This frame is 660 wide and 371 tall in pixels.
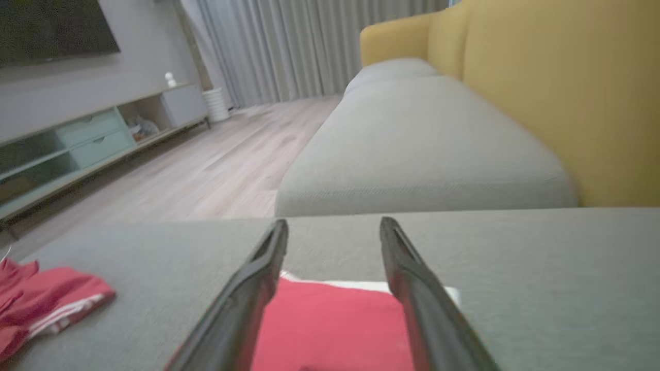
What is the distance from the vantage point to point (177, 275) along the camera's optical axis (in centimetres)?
27.4

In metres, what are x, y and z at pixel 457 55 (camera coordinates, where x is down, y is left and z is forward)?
(-0.747, -0.630, 1.238)

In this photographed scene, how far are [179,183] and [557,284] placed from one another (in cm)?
179.1

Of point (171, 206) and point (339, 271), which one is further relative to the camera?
point (171, 206)

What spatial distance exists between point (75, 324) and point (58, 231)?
1652mm

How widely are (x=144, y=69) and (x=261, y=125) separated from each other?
1.236 meters

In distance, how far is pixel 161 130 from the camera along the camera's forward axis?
2373mm

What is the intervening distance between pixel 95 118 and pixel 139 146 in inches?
13.57

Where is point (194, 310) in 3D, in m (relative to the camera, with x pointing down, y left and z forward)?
(0.094, 0.122, 0.226)

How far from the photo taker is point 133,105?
2.265 metres

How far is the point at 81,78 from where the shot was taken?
1870mm

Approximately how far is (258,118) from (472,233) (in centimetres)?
293.2

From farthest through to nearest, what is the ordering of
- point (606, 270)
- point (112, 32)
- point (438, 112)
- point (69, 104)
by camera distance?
point (112, 32) > point (69, 104) > point (438, 112) > point (606, 270)

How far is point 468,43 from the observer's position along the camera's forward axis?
110.8 centimetres

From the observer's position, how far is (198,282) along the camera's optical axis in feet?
0.846

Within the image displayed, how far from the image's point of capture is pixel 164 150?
235.5 centimetres

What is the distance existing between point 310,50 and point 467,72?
2.570 m

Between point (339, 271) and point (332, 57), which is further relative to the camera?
point (332, 57)

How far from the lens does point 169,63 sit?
2659mm

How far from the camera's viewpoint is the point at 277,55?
10.594 feet

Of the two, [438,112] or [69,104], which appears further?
[69,104]

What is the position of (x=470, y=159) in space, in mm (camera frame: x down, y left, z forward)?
(-83, -247, 446)

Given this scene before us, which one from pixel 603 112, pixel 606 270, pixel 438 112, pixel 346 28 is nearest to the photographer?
pixel 606 270
